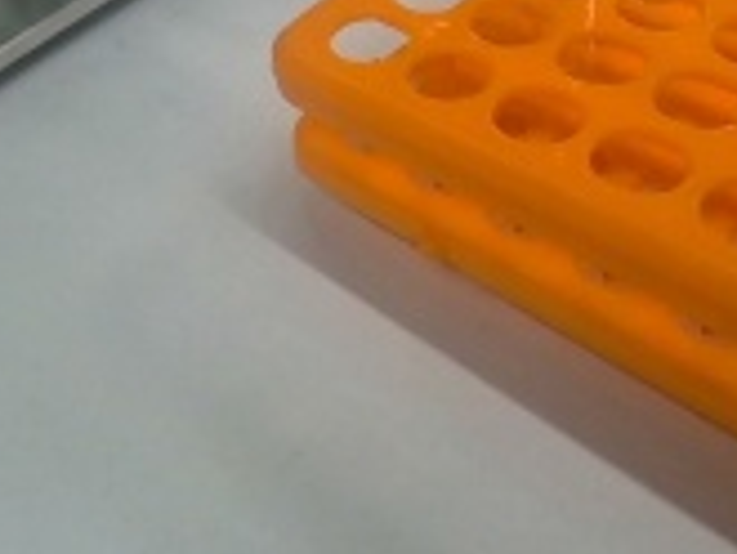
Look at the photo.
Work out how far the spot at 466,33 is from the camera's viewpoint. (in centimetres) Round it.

22

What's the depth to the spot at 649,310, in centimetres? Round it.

19

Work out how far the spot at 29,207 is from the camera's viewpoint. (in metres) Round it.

0.26

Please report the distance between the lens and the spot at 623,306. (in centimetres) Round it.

20

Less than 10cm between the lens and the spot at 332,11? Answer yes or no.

no

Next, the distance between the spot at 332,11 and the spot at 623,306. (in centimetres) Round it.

9

